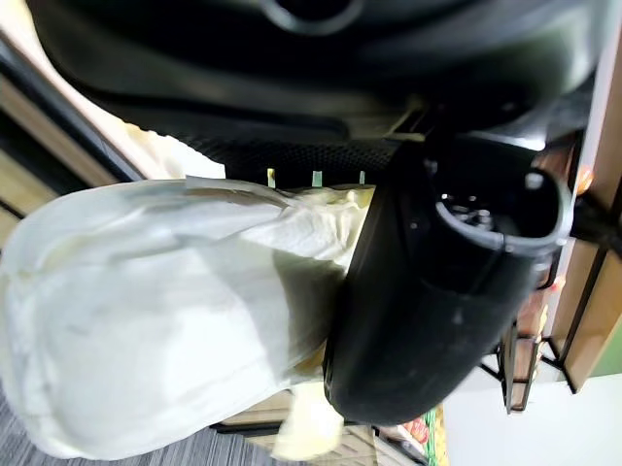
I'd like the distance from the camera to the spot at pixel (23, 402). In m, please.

0.066 meters.

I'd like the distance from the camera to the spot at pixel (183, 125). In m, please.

0.062 meters.

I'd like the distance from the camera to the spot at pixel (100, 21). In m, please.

0.042 meters.

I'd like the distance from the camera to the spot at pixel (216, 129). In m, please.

0.063 meters.

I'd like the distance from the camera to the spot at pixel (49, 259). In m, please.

0.070 meters.

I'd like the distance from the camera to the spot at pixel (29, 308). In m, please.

0.067 meters.

